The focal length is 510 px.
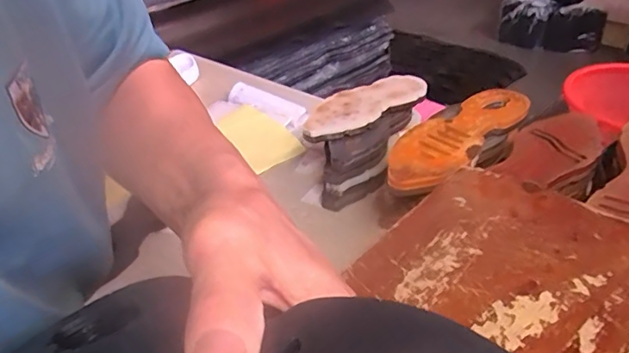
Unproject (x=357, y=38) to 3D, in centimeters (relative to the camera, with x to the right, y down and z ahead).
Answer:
(15.4, -50.0, 185.9)

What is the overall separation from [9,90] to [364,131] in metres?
0.59

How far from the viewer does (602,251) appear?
0.41 metres

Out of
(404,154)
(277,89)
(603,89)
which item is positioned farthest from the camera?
(603,89)

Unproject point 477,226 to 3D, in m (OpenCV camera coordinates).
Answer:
(0.145, 0.045, 0.456)

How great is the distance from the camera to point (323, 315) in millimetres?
159

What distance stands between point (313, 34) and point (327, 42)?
71mm

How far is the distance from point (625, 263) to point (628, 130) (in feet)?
1.04

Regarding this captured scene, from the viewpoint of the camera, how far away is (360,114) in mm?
796

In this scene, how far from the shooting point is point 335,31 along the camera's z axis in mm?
1766

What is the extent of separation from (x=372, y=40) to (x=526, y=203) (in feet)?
4.89

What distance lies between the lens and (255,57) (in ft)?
5.35

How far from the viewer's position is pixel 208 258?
173 millimetres

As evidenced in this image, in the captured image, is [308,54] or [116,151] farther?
[308,54]

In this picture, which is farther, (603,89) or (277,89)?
(603,89)

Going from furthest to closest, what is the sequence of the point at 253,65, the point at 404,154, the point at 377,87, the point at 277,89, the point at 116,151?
the point at 253,65
the point at 277,89
the point at 377,87
the point at 404,154
the point at 116,151

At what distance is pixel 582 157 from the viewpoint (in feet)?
2.07

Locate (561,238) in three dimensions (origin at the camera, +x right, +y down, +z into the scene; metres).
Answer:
(0.208, 0.052, 0.433)

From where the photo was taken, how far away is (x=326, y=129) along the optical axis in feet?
2.50

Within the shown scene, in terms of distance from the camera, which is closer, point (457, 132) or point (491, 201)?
point (491, 201)

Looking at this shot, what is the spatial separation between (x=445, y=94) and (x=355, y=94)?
1.54 m

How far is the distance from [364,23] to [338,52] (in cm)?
15.9

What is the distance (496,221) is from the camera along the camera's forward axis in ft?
1.50
